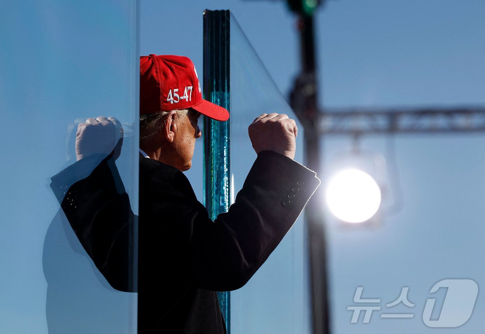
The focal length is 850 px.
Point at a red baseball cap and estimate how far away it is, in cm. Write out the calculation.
Location: (173, 87)
Endpoints: (139, 69), (228, 116)
Size in the image = sqrt((228 - 139)^2 + (116 - 69)^2) = 101 px
True size: about 18.9 cm
Distance = focal length * true size / size in the image = 850 * 18.9 / 101 = 159.1 cm
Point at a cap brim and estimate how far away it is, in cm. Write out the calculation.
Location: (212, 110)
Endpoints: (191, 106), (228, 116)
Size in the image = sqrt((228 - 191)^2 + (116 - 106)^2) = 38 px
True size: about 7.5 cm
Distance = focal length * true size / size in the image = 850 * 7.5 / 38 = 167.8 cm
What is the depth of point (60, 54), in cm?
119.9
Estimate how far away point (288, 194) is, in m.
1.519
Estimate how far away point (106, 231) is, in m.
1.303
